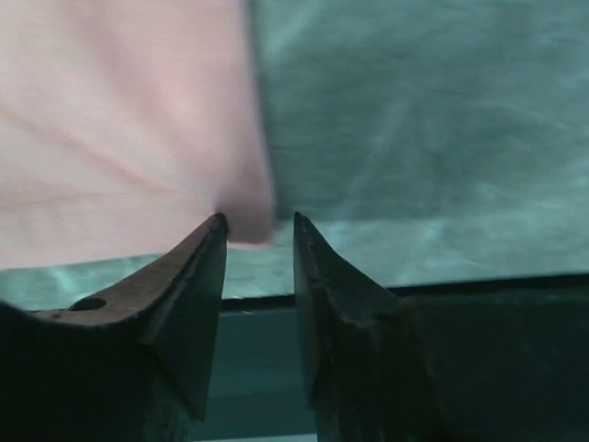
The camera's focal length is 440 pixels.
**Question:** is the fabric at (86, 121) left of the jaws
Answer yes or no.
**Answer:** Yes.

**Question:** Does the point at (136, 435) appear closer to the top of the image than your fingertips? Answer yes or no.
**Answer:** No.

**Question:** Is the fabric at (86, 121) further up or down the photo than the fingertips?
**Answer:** Up.

